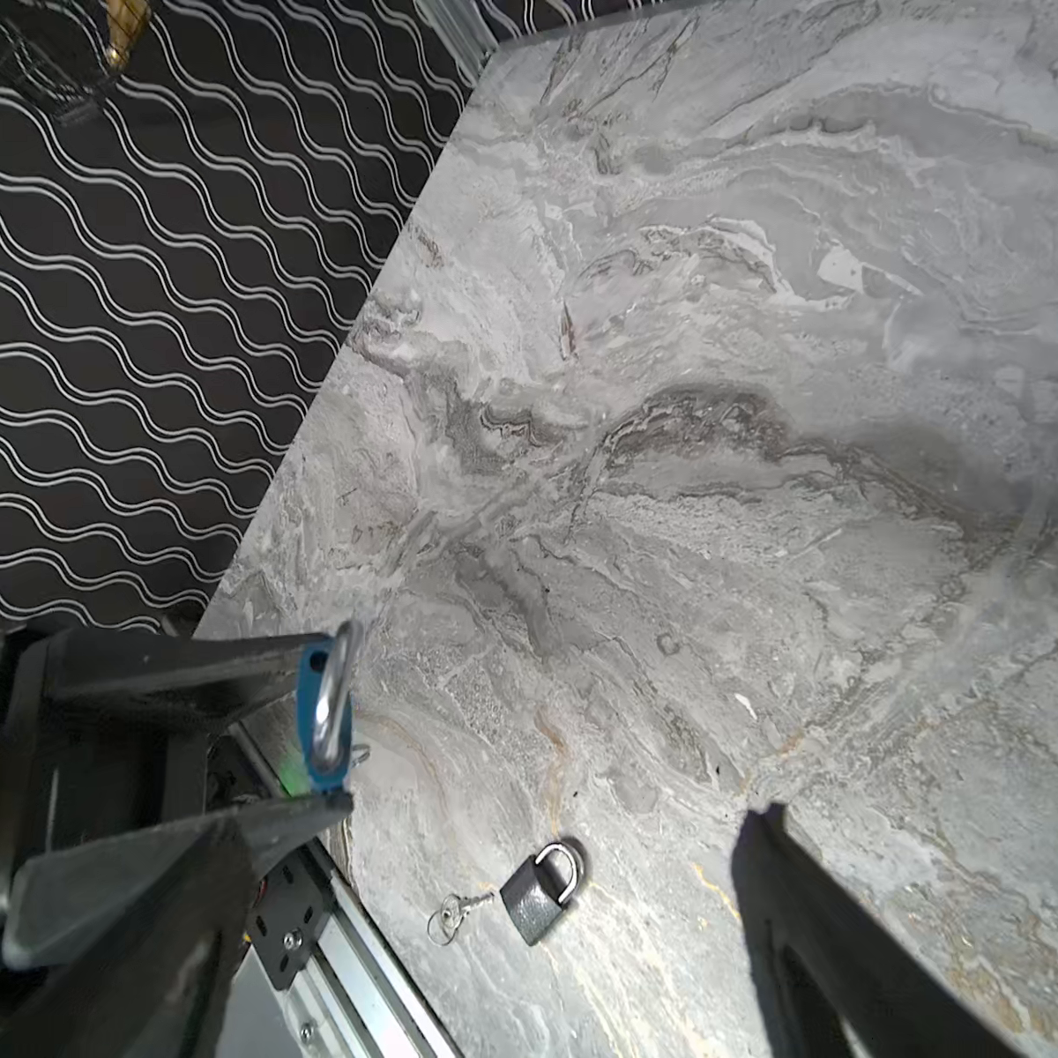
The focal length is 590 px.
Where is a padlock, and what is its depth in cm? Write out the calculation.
Location: (534, 894)
Edge pixels: (513, 921), (576, 851)
Size in pixels = sqrt((576 - 513)^2 + (921 - 851)^2) = 94 px
True size ≈ 5.2 cm
Distance from the camera = focal length * true size / size in pixels = 590 * 5.2 / 94 = 32.6 cm
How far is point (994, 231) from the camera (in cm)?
31.2
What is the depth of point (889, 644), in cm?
28.2
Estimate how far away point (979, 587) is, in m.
0.269
